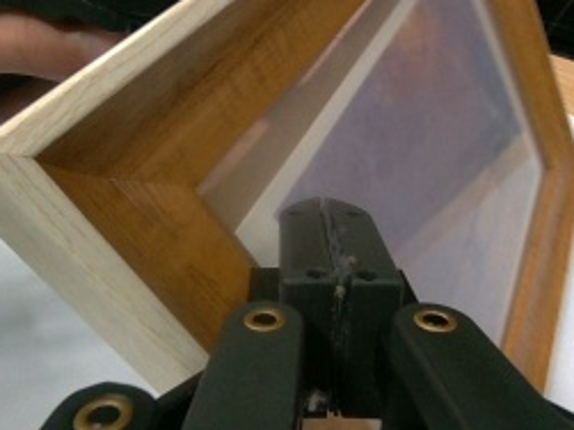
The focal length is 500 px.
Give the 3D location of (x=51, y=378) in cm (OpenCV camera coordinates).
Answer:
(-12.6, 8.7, 25.9)

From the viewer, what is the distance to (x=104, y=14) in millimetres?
138

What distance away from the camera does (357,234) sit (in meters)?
0.095

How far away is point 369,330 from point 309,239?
22 mm

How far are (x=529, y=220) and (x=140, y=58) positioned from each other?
0.765 feet

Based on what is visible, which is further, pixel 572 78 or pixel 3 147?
pixel 572 78

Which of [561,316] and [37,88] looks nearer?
[37,88]

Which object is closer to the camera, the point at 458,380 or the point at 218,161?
the point at 458,380

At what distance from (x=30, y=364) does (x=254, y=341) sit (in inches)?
9.88

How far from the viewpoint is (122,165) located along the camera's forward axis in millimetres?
87

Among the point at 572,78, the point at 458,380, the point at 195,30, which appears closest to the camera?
the point at 458,380

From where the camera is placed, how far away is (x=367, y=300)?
0.078m

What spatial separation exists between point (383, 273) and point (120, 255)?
4.2 centimetres

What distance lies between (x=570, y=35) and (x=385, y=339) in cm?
162.7

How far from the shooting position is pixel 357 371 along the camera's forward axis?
0.080 metres

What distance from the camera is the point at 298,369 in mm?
62

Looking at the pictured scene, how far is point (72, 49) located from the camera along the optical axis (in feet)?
0.475

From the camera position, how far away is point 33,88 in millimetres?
170

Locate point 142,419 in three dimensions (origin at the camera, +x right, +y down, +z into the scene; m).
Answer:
(-0.017, 0.024, 0.057)

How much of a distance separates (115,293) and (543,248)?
23.8 centimetres

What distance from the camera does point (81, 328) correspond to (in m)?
0.282

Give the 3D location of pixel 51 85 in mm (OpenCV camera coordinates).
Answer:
(-82, -45, 169)

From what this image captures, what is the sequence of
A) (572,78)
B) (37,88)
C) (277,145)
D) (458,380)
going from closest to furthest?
(458,380) → (277,145) → (37,88) → (572,78)
